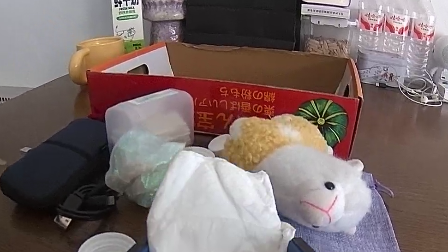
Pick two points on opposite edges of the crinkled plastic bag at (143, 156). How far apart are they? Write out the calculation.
Actual size ≈ 5.1 cm
Opposite edges: (122, 193), (155, 136)
Size in pixels = √((155 − 122)² + (193 − 136)²) = 66 px
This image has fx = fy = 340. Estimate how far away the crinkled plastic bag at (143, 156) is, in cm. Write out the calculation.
Depth = focal length × actual size / size in pixels = 340 × 5.1 / 66 = 26.3 cm
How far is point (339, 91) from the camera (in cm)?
49.9
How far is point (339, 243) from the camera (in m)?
0.209
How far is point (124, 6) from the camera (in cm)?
70.6
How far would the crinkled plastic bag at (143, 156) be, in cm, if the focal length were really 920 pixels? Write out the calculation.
Depth = focal length × actual size / size in pixels = 920 × 5.1 / 66 = 71.1 cm
